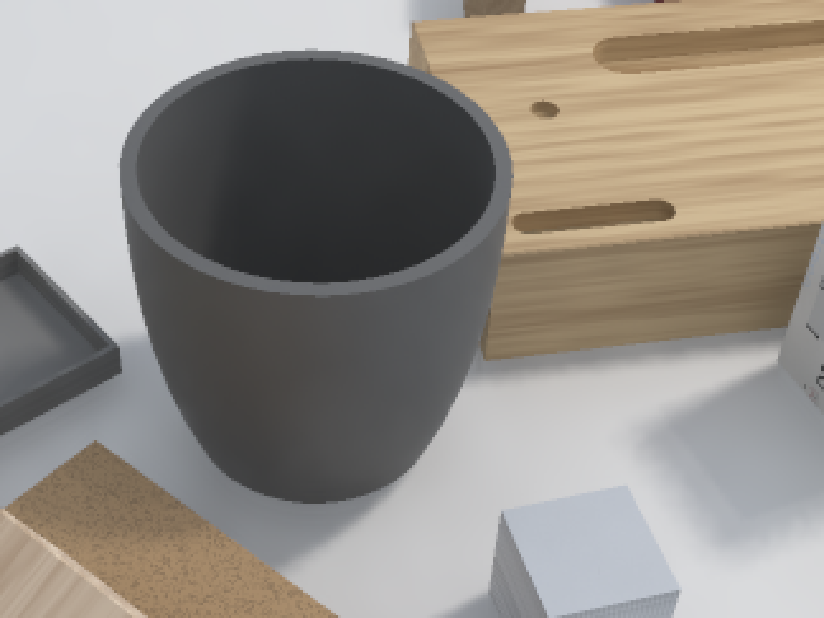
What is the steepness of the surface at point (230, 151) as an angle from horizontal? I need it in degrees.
87
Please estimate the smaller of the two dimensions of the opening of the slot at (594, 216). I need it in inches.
0.3
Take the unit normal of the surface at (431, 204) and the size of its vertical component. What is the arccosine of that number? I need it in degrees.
85
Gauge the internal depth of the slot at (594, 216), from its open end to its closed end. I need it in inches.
0.3
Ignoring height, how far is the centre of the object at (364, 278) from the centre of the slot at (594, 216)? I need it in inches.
3.2
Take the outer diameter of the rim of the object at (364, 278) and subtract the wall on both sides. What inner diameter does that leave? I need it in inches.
3.2
